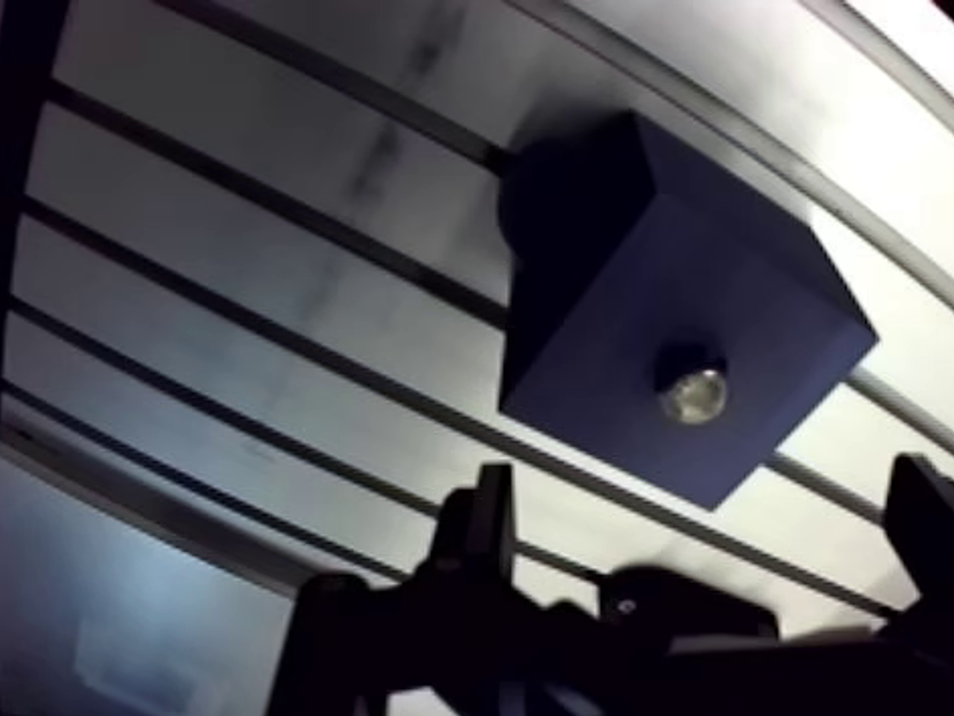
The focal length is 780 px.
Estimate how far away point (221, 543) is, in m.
0.34
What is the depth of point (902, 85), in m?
0.22
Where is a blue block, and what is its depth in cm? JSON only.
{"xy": [625, 263], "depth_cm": 18.2}
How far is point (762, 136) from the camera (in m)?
0.24
